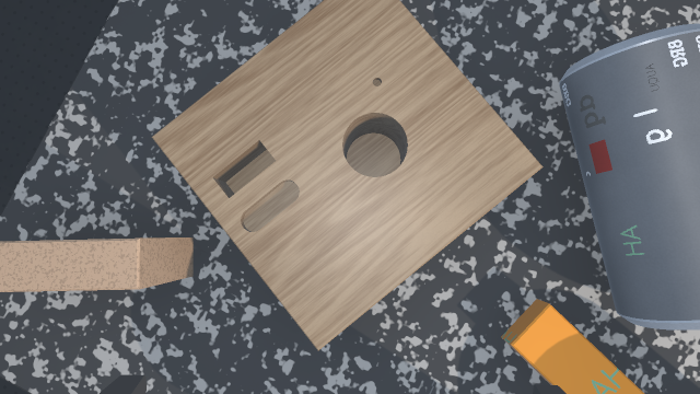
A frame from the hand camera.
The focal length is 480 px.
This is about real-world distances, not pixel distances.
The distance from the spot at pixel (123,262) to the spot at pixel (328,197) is 8.9 cm.
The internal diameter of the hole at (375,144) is 2.9 cm.
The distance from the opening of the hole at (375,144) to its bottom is 4.3 cm.
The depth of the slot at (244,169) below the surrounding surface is 2.0 cm.
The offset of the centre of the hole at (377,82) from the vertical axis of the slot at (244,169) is 7.1 cm.
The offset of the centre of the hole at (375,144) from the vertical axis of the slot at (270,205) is 5.4 cm.
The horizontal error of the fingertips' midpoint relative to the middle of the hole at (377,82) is 10.9 cm.
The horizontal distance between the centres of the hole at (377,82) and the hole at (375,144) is 2.8 cm.
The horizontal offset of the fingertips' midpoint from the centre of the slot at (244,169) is 8.3 cm.
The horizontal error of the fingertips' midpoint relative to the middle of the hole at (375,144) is 8.0 cm.
